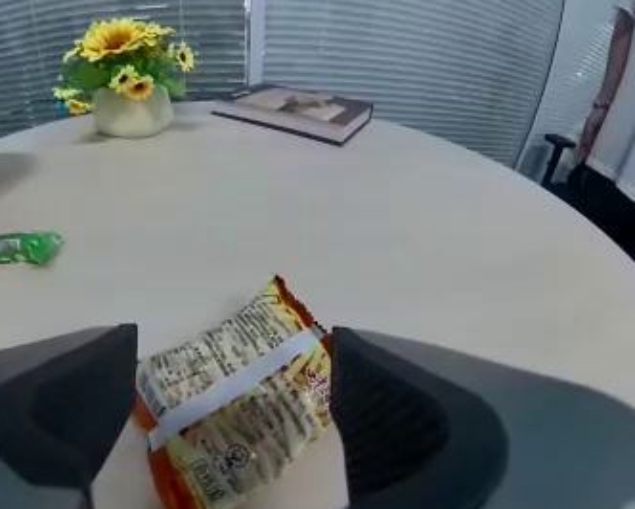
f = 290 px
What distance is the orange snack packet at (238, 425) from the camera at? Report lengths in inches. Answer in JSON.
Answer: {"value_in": 4.2}
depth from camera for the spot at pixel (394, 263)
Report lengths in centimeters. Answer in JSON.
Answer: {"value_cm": 22.9}
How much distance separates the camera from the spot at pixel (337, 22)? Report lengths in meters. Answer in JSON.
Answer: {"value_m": 0.555}
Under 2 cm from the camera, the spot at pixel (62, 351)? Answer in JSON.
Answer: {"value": false}
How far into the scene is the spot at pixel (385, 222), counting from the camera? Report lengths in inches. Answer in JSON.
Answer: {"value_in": 10.5}
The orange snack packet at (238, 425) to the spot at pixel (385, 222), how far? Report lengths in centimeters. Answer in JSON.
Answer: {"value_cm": 20.6}
